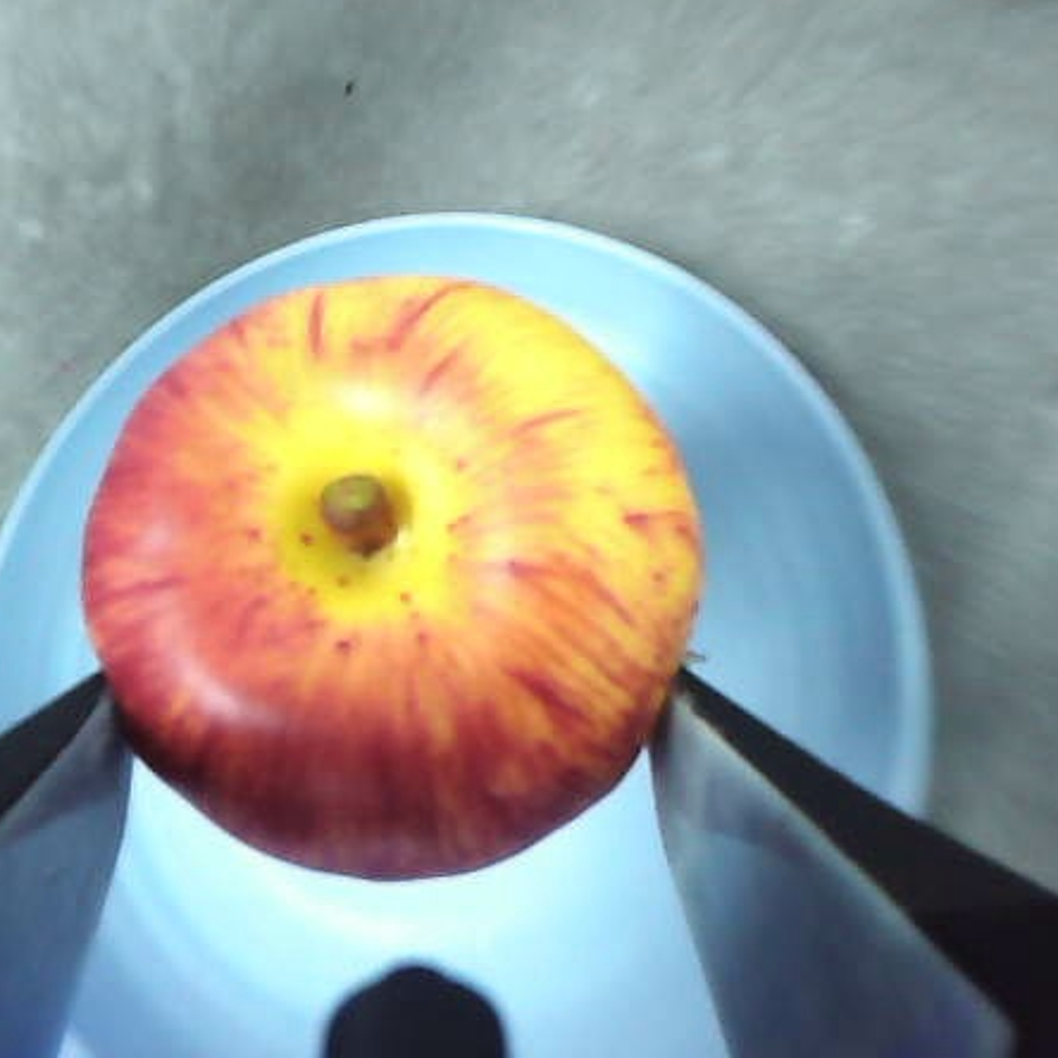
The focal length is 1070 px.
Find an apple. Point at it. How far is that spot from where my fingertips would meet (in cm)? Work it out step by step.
Where the fingertips would meet: pixel (399, 689), depth ≈ 13.4 cm
Apple: pixel (394, 568), depth ≈ 10.5 cm
Ahead = object depth - fingertip depth = 10.5 - 13.4 = -2.9 cm
Right of the fingertips ≈ 0.0 cm
Down from the fingertips ≈ -1.7 cm
Straight-line distance = √(ahead² + right² + down²) = √((-2.9)² + 0.0² + (-1.7)²) = 3.4 cm
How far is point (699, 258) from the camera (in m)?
0.252
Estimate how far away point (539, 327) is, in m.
0.118
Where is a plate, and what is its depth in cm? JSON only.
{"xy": [229, 949], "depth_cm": 23.0}
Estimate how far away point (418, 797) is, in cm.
10.1
